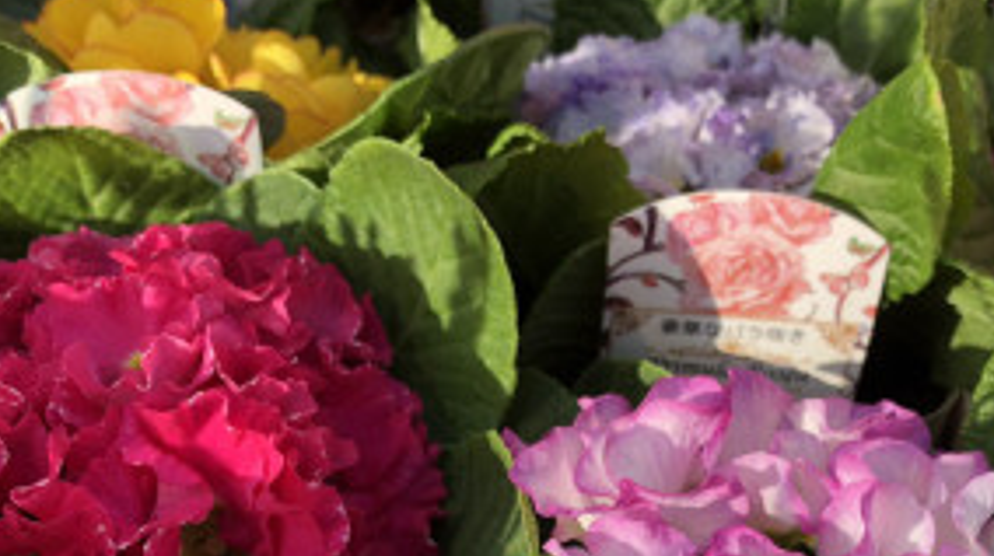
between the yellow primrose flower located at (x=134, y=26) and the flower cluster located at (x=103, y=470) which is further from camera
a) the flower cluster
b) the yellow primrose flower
b) the yellow primrose flower

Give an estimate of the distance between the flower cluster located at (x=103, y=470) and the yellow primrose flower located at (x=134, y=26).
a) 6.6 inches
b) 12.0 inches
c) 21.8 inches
a) 6.6 inches

